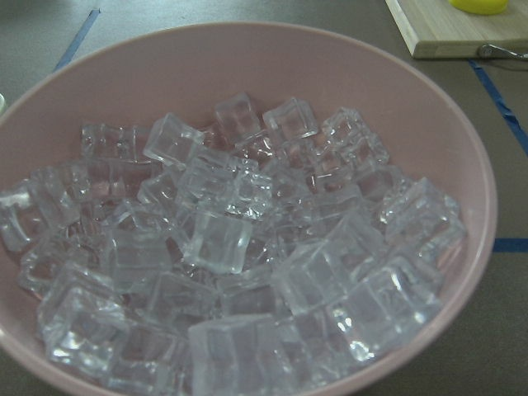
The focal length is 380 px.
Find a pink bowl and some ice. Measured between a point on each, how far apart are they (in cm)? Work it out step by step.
Pink bowl: pixel (180, 70), depth ≈ 21.8 cm
Ice: pixel (173, 142), depth ≈ 20.8 cm
Offset in the image plane ≈ 4.2 cm
Depth offset = 21.8 − 20.8 = 1.0 cm
Total distance = √(offset in the image plane² + depth offset²) = √(4.2² + 1.0²) = 4.3 cm
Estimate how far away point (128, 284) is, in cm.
15.3
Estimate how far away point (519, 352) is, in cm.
19.7
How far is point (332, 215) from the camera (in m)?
0.196
